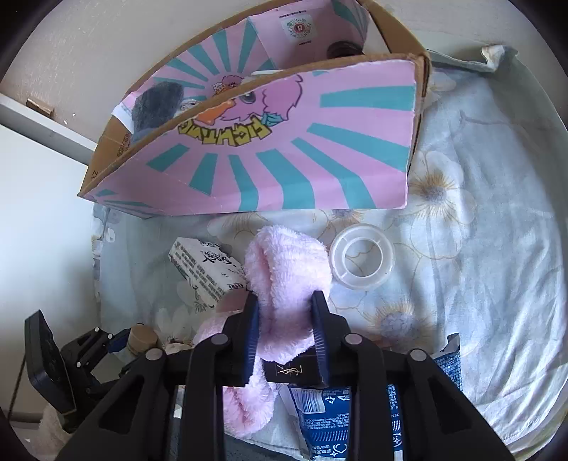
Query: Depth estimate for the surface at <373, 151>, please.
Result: 9.3 centimetres
